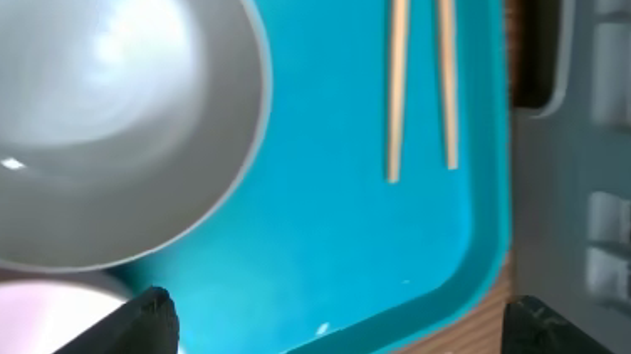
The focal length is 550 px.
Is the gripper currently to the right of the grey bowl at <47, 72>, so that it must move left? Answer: yes
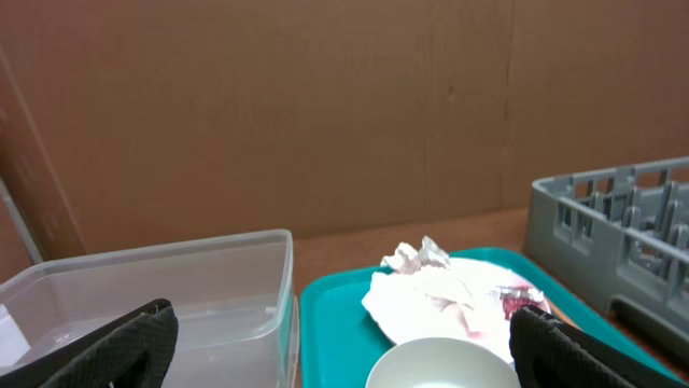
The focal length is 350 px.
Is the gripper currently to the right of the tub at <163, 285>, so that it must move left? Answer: yes
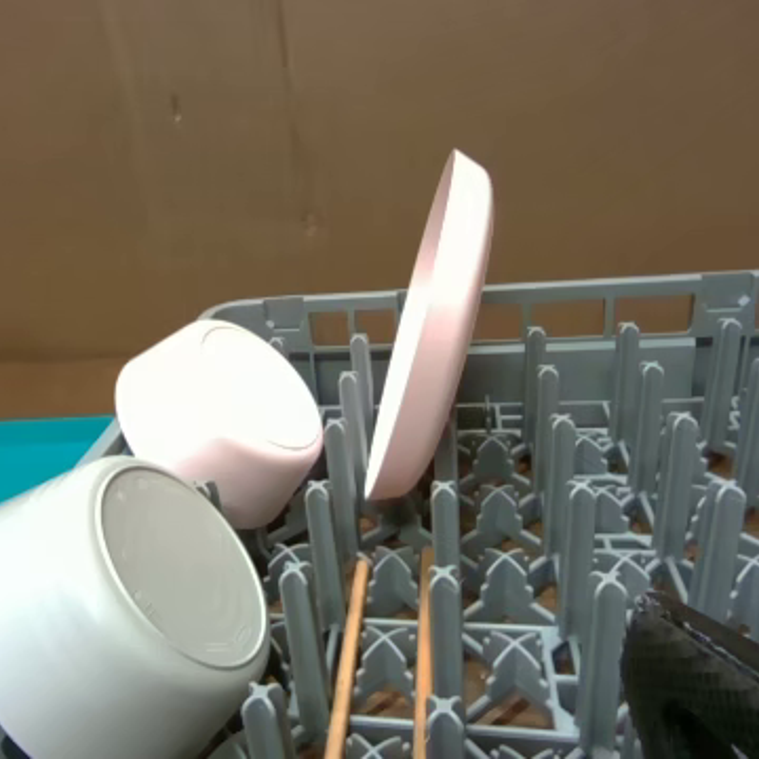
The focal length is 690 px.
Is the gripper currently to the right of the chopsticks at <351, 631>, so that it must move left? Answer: no
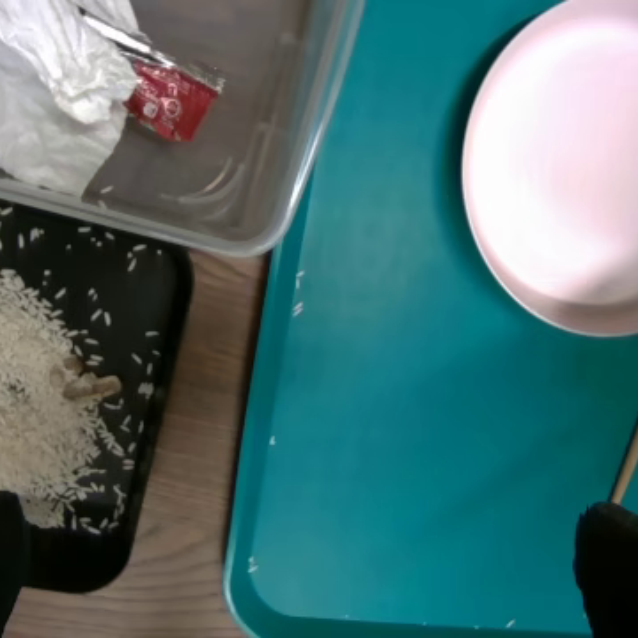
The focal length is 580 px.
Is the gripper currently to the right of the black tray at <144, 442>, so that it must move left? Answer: yes
